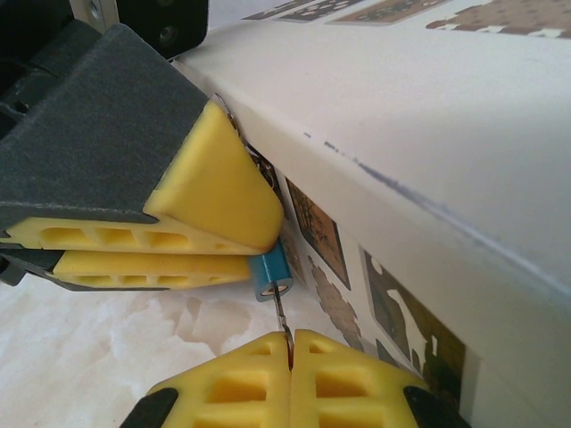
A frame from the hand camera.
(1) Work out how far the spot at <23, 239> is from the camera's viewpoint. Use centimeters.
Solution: 8.0 centimeters
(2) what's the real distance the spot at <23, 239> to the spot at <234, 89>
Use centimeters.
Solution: 6.4 centimeters
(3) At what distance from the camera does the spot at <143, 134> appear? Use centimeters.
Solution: 7.9 centimeters
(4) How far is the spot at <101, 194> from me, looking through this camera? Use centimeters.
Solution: 7.1 centimeters
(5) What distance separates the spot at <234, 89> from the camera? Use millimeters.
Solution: 98 millimeters
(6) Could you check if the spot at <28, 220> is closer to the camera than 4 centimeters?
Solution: No
